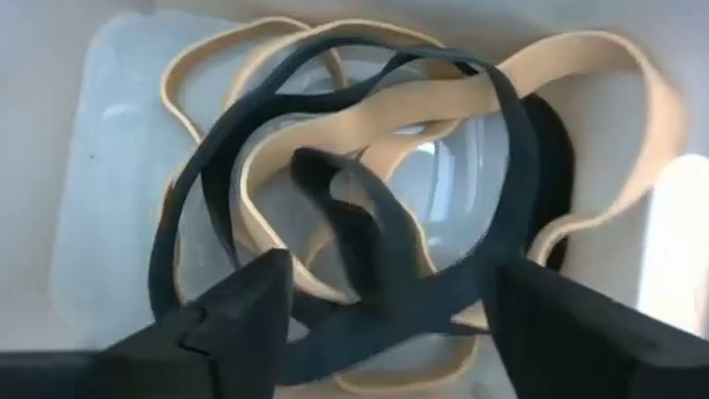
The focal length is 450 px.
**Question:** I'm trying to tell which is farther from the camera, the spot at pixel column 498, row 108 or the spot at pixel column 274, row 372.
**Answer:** spot at pixel column 498, row 108

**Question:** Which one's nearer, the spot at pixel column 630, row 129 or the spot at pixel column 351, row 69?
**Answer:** spot at pixel column 630, row 129

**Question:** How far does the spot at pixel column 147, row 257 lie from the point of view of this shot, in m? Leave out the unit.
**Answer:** 0.163

